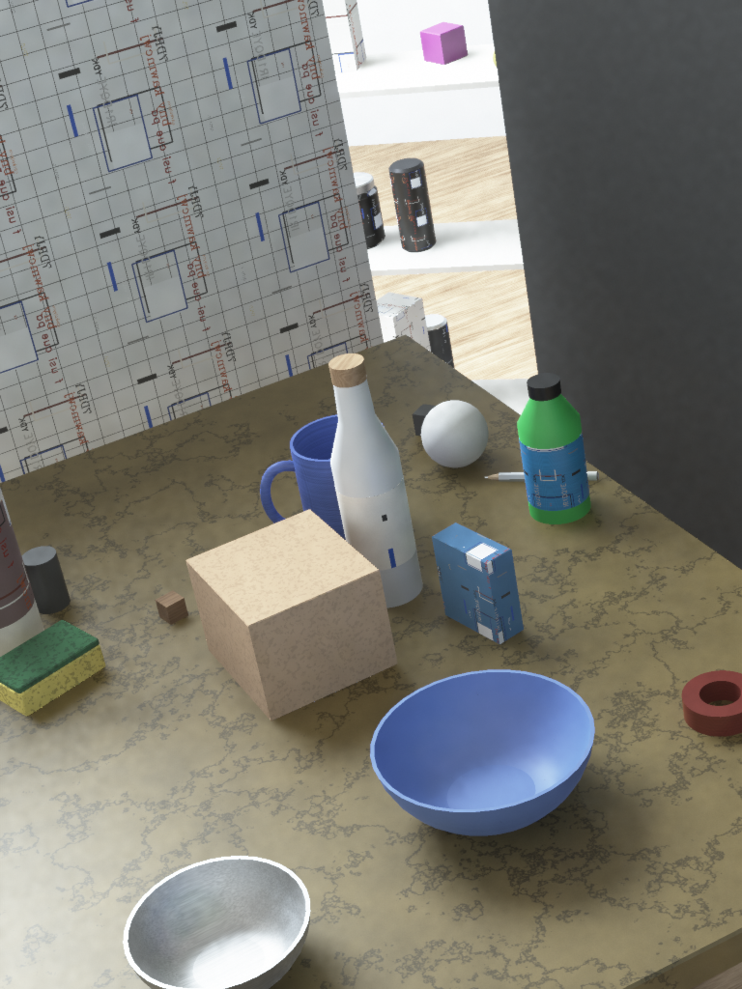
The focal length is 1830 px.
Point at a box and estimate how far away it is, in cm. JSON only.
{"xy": [293, 612], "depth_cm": 147.6}
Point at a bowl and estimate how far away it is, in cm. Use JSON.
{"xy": [219, 926], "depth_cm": 129.8}
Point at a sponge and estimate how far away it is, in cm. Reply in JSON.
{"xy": [48, 666], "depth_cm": 157.7}
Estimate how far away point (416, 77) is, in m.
2.600
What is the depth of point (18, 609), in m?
1.632
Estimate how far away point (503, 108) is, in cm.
205.8
